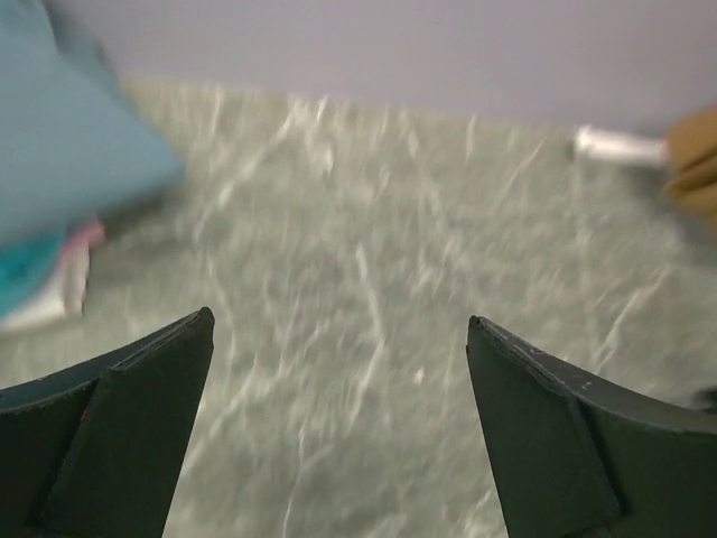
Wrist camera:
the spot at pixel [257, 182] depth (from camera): 39.5 centimetres.
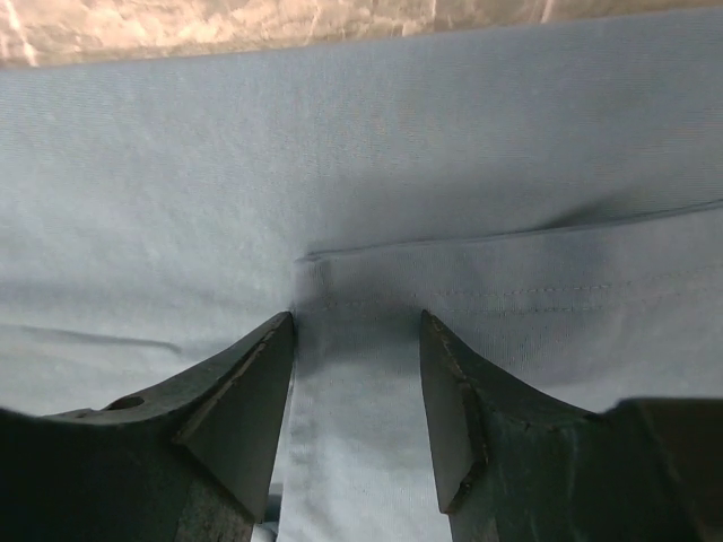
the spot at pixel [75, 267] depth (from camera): 15.2 centimetres.
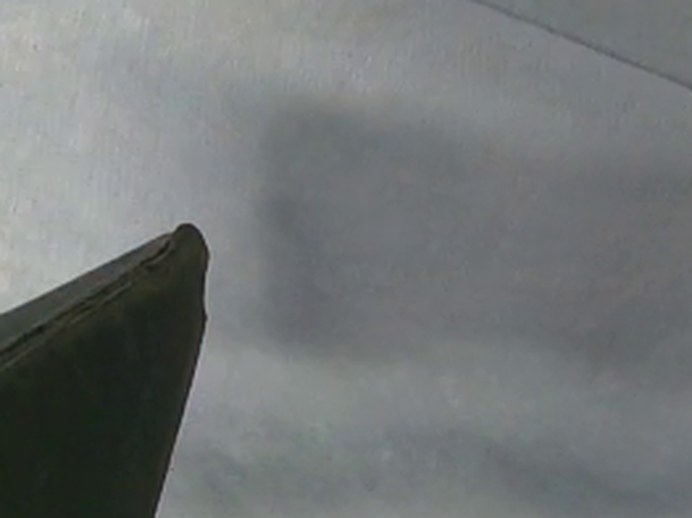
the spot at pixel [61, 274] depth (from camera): 19.0 centimetres.
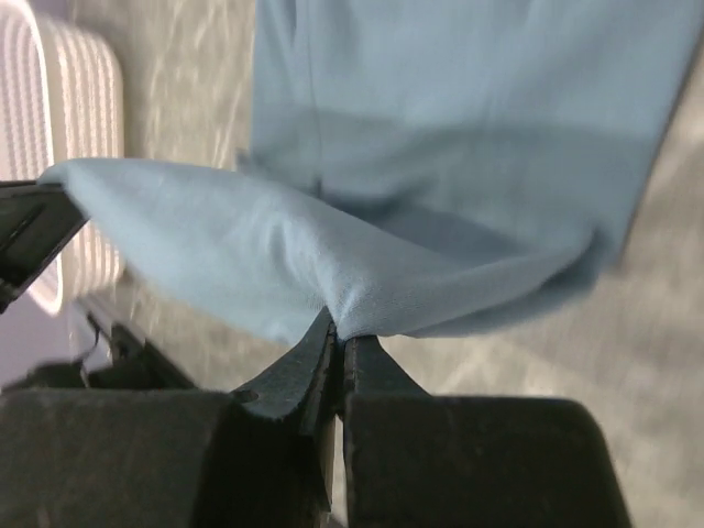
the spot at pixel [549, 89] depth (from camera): 21.7 centimetres.
